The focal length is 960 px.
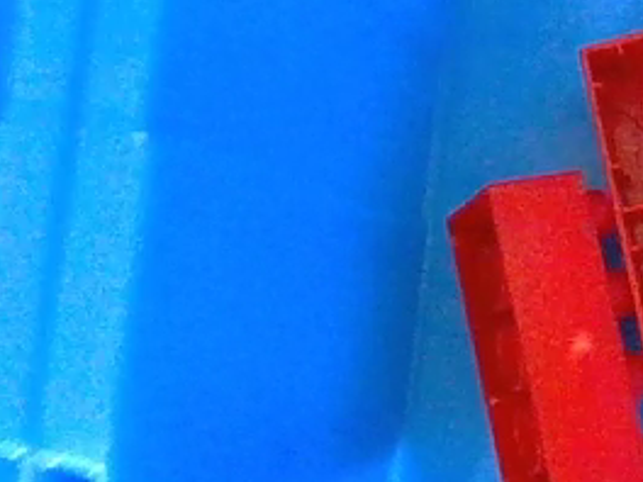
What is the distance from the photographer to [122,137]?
0.384ft

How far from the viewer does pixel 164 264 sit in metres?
0.123

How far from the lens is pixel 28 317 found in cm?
12.0

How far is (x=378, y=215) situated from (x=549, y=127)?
46 millimetres

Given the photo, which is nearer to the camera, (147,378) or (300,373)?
(147,378)

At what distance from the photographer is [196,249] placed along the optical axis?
0.129m

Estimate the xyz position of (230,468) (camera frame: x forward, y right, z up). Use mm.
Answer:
(143, -13, -34)

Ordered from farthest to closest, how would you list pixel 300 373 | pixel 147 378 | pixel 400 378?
pixel 400 378
pixel 300 373
pixel 147 378

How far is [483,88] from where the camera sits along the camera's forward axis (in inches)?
8.32

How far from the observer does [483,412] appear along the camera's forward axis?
0.673 feet

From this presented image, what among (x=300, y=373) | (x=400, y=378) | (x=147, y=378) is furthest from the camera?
(x=400, y=378)

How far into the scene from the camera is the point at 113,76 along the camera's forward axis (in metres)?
0.118

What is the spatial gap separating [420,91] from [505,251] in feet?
0.154

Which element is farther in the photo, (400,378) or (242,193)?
(400,378)

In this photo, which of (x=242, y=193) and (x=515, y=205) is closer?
(x=242, y=193)

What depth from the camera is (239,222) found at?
13.9 centimetres

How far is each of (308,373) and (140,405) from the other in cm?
4.9

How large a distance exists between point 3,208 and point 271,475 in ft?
0.205

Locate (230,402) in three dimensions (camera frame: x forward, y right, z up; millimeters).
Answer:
(141, -13, -24)

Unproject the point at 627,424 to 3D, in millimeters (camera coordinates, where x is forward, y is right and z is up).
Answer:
(168, 55, -33)

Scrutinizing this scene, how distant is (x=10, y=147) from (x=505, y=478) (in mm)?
117

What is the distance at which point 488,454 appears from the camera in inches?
8.04

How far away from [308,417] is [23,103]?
0.240 ft
